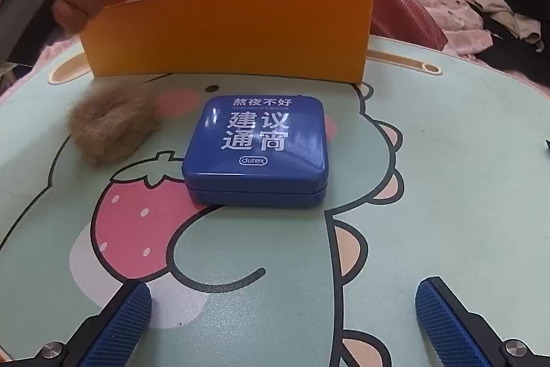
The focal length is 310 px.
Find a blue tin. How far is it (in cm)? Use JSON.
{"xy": [257, 150], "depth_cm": 13.8}
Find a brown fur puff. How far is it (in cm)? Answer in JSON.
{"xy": [110, 122], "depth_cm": 15.3}
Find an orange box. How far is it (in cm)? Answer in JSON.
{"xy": [302, 19], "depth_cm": 17.7}
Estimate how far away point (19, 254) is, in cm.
12.4
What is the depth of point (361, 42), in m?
0.183
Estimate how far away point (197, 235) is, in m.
0.135
